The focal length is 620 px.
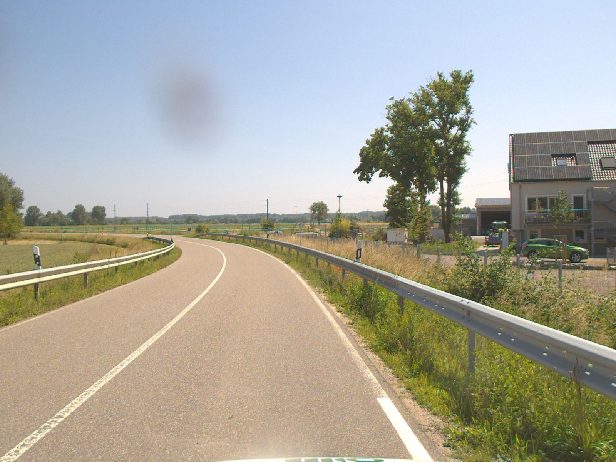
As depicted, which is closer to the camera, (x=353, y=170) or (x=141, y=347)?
(x=141, y=347)

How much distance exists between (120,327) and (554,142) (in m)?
53.5

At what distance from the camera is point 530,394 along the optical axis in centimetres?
529

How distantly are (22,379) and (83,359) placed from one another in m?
1.10

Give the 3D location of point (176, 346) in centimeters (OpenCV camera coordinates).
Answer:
(-185, 154, 870)

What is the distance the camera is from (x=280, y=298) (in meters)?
14.9

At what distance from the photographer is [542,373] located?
218 inches

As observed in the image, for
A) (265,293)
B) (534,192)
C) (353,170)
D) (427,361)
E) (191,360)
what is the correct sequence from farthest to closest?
(353,170) → (534,192) → (265,293) → (191,360) → (427,361)

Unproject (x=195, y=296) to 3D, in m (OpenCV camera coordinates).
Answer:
(-2.90, 1.60, 15.96)

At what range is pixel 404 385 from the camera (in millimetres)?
6400

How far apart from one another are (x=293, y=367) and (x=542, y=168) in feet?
170

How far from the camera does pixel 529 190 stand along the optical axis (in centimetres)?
5386

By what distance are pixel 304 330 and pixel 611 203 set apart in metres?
49.2

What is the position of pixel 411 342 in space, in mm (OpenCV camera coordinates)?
(1374, 1411, 8296)

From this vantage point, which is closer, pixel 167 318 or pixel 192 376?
pixel 192 376

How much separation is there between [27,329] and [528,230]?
49.8 metres

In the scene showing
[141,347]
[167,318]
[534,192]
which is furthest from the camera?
[534,192]

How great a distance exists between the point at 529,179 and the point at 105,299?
45317mm

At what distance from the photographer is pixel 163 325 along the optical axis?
10.7 meters

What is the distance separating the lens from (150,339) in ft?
30.8

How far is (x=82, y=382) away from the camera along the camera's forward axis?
6579 millimetres

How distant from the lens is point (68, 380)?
6.75 m
